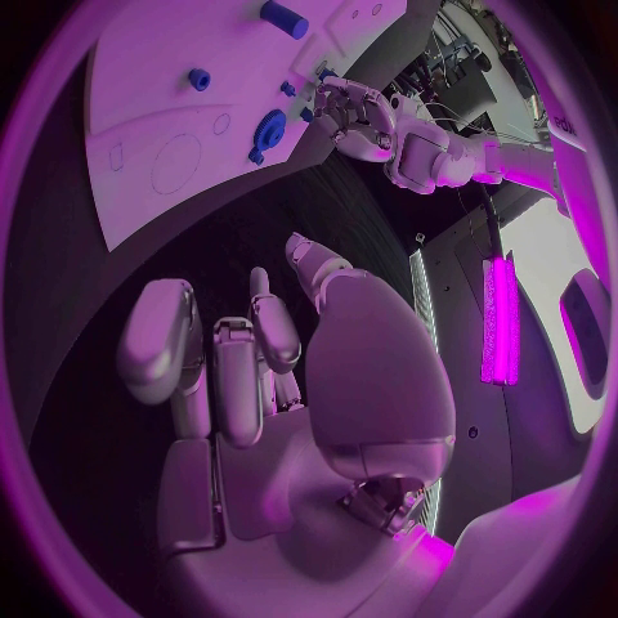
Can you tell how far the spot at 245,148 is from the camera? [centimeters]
21.4

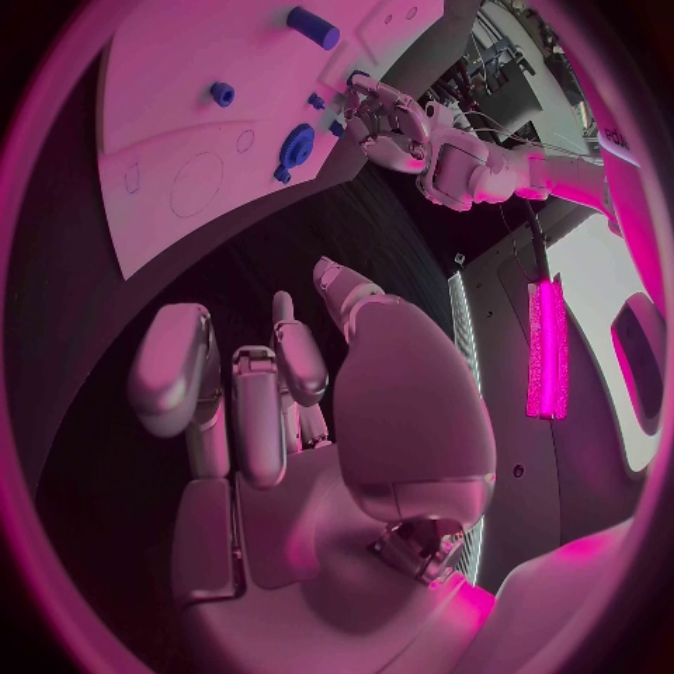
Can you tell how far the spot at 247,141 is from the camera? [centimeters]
14.9

